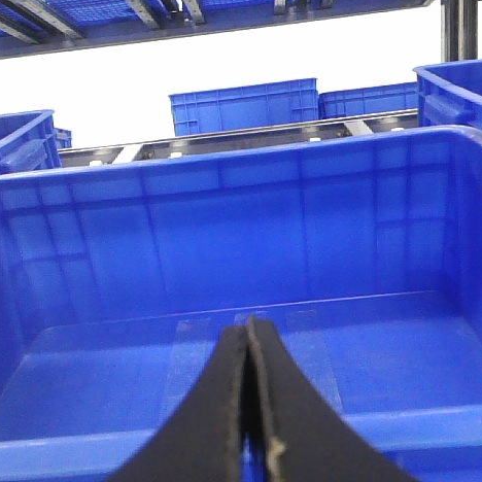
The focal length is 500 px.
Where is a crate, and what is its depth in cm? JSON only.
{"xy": [276, 103], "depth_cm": 130.8}
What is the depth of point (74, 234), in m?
0.452
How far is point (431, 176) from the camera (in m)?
0.429
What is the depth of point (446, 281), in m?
0.457
